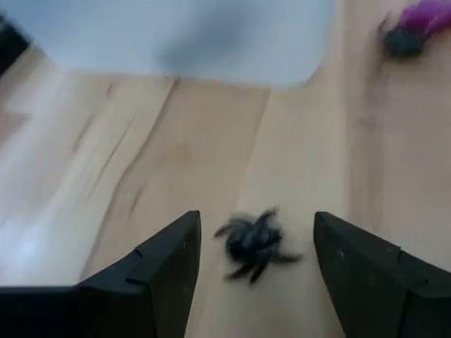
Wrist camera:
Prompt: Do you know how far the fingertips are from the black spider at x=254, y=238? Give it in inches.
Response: 0.3in

